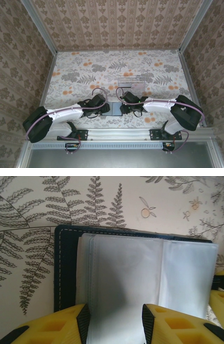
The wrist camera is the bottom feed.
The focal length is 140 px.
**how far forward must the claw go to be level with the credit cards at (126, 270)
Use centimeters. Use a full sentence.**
Moving straight along its axis, the tool tip reaches the level of the credit cards at (126, 270) after 1.7 cm.

